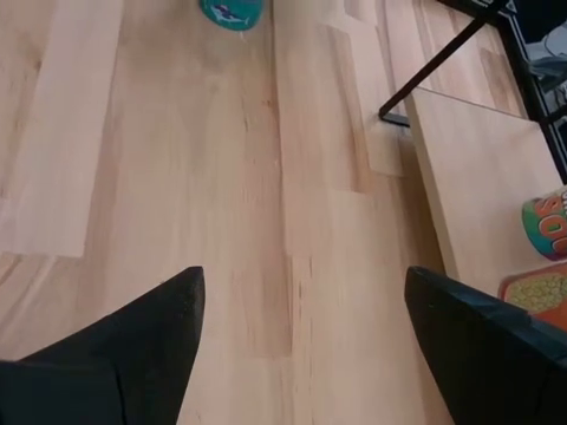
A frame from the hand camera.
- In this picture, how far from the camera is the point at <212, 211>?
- 282 millimetres
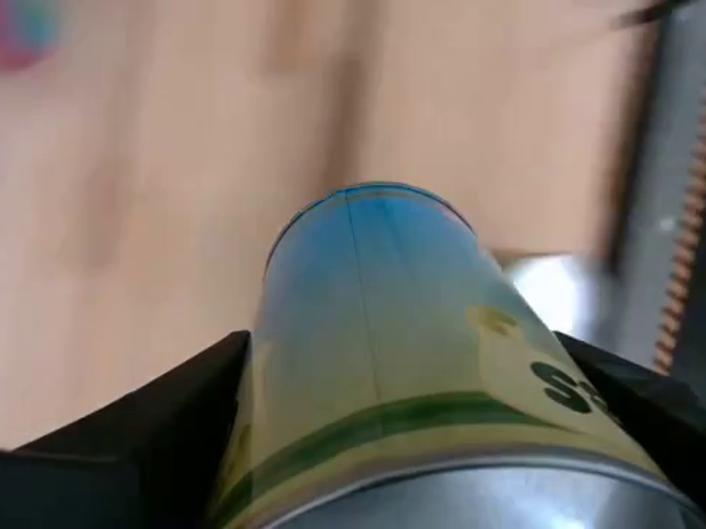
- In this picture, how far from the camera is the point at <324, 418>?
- 62 millimetres
